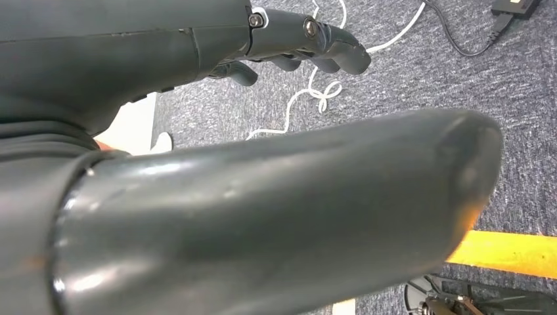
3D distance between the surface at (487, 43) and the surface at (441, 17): 9.6 cm.
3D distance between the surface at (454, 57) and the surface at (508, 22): 8.3 cm.
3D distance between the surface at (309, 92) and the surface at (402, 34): 23.1 cm.
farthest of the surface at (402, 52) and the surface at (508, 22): The surface at (402, 52).
